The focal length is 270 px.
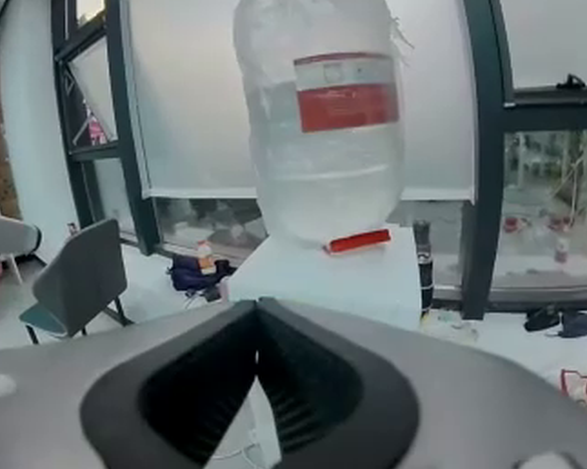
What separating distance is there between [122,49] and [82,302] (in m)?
1.35

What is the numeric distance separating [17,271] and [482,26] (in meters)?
3.48

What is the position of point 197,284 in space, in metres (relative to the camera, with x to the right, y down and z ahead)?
(-0.427, 0.237, 1.217)

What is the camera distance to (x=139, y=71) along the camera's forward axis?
1196mm

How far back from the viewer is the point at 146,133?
134.1 cm

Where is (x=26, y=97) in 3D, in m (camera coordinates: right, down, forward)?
(-2.016, -0.933, 1.320)

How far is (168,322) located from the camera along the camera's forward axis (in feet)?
0.30

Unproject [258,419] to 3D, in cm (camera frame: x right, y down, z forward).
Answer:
(-6.6, 42.2, 59.4)

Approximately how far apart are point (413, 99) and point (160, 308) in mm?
1351

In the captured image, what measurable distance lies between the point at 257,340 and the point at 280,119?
310mm

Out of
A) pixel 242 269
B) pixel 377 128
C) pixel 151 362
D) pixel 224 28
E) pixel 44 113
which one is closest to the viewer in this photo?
pixel 151 362

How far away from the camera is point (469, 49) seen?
625 mm

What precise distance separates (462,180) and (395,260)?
58.6 centimetres

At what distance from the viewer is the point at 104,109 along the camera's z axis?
1.47 metres

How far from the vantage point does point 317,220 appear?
1.360ft

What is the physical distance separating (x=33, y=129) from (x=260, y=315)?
2.46m

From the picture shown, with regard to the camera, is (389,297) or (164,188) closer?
(389,297)

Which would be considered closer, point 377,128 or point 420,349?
point 420,349

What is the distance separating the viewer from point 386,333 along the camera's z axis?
0.293 feet

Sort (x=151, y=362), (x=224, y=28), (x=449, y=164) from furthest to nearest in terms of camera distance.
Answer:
(x=224, y=28) → (x=449, y=164) → (x=151, y=362)

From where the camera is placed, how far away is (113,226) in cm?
95.9

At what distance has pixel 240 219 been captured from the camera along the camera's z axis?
1316 mm

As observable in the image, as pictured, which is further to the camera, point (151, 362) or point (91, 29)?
point (91, 29)
